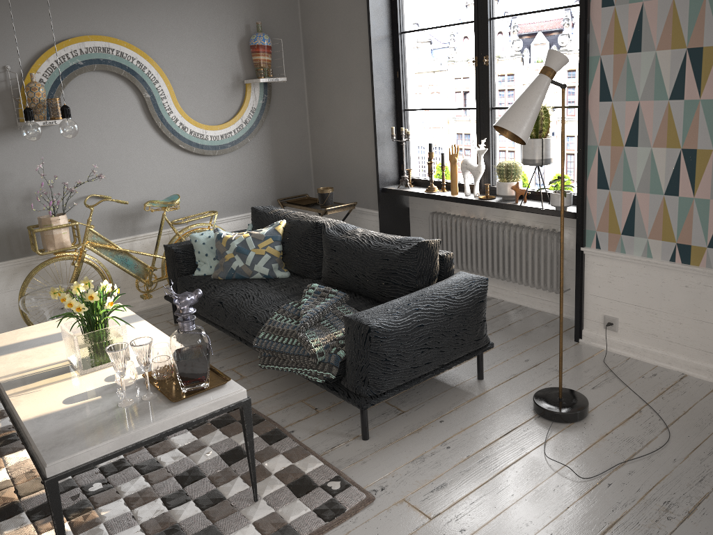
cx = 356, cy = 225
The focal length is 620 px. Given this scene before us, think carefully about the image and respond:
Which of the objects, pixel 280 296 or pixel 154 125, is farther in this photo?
pixel 154 125

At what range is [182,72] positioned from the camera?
4806 millimetres

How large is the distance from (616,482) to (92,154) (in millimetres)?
3886

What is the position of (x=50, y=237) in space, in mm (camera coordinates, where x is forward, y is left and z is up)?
(4131, 2052, -79)

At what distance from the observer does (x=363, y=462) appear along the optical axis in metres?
2.69

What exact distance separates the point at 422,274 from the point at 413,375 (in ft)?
1.92

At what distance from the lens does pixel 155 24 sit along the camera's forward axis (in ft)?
15.2

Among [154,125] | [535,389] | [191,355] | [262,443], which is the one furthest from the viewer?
[154,125]

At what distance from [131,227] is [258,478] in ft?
8.86

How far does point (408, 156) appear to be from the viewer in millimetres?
5006

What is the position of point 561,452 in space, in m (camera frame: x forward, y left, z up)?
(2.67, -0.89, -0.99)

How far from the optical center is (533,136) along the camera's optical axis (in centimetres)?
375

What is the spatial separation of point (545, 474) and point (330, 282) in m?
1.68

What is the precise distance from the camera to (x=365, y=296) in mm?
3581

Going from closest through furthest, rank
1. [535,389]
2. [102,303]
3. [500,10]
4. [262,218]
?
[102,303] < [535,389] < [262,218] < [500,10]

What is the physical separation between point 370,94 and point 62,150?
2304 millimetres

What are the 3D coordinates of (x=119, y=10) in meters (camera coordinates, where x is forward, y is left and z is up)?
(4.45, 1.71, 1.55)

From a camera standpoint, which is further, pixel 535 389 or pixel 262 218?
pixel 262 218

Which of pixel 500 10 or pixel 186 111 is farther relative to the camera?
pixel 500 10

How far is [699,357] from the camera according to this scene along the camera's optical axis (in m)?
3.23

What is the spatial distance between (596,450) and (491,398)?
0.61 meters

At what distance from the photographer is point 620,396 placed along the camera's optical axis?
309 centimetres

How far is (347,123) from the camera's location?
5.17 meters
